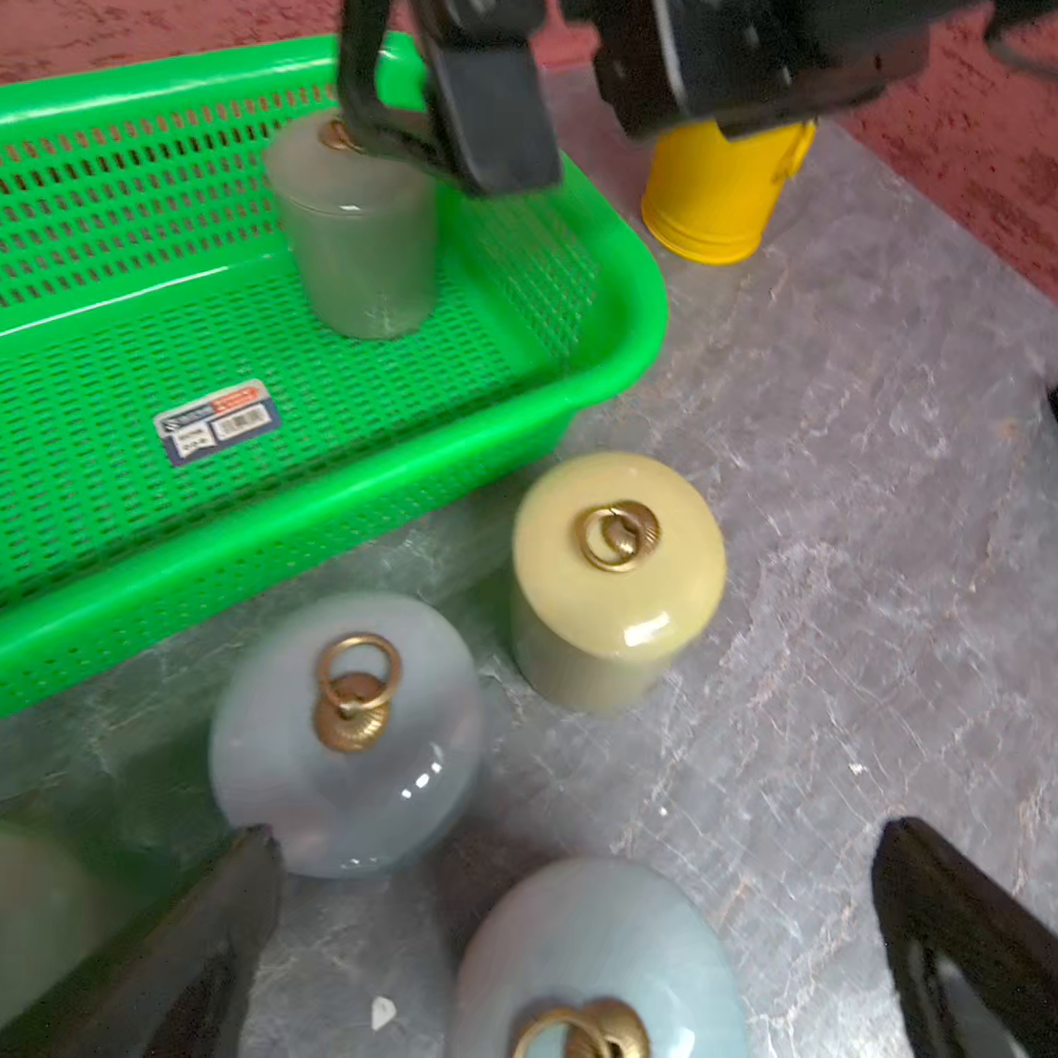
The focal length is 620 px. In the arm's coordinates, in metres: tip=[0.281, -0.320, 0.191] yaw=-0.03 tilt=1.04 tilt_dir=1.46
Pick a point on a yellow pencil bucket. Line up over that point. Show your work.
Yellow pencil bucket: pixel (715, 184)
Going straight down, the gripper lands at: (528, 881)
Offset right in the image: about 0.109 m
Offset up in the image: about 0.369 m
Image right, in the arm's axes = (cos(yaw), sin(yaw)) = (cos(-0.03), sin(-0.03)) = (1.000, -0.030)
Image up, in the arm's axes = (-sin(yaw), cos(yaw)) = (0.030, 1.000)
Move = offset right * image right + offset up * image up = 0.109 * (1.000, -0.030) + 0.369 * (0.030, 1.000) = (0.120, 0.366) m
Target = tip + move = (0.281, -0.320) + (0.120, 0.366) = (0.401, 0.046) m
Distance to move = sqrt(0.120^2 + 0.366^2) = 0.385 m
Lined up before the move (within 0.02 m)? 0.385 >= 0.02, so no
